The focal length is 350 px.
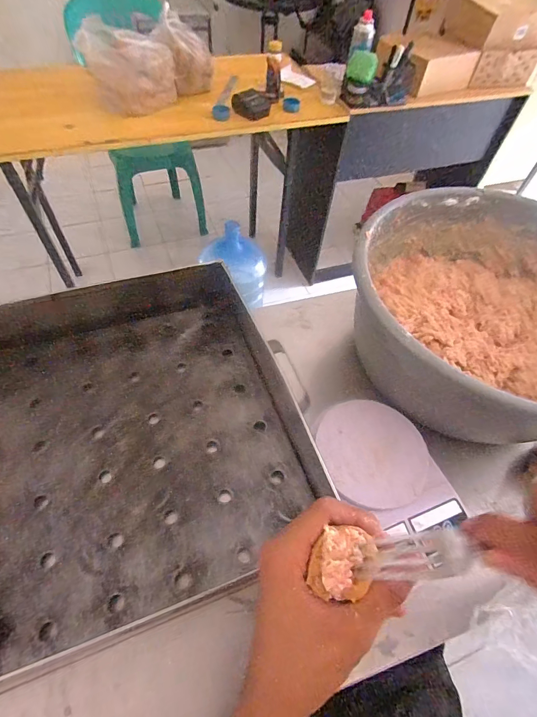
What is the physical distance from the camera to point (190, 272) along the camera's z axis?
0.554 metres

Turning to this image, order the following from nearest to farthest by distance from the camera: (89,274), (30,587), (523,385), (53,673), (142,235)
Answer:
(53,673), (30,587), (523,385), (89,274), (142,235)

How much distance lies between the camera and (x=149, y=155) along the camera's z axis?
1749 mm

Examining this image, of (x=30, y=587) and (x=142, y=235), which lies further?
(x=142, y=235)

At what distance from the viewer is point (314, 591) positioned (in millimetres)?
201

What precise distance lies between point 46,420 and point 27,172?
1.348m

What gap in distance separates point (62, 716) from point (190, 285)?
518 millimetres

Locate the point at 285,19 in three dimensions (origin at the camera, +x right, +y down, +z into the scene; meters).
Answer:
(0.087, -1.893, 2.193)

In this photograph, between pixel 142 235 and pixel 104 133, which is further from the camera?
pixel 142 235

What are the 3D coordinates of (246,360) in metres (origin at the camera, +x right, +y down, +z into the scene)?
(-0.034, 0.009, 0.507)

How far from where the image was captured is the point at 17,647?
0.922 ft

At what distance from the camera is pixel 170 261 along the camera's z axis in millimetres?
1937

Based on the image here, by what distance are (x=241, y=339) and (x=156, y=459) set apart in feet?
0.705

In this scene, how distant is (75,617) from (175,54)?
1.389 m

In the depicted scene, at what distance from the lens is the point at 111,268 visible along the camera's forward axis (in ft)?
5.988

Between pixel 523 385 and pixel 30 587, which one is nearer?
pixel 30 587

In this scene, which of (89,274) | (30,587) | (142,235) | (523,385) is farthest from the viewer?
(142,235)

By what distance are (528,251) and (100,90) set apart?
3.766 feet

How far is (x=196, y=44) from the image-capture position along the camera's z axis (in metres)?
1.123

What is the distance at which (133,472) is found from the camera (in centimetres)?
40.0

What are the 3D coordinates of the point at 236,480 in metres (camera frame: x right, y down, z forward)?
(-0.040, 0.150, 0.401)

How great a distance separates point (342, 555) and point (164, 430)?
30.2cm

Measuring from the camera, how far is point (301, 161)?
4.648 ft
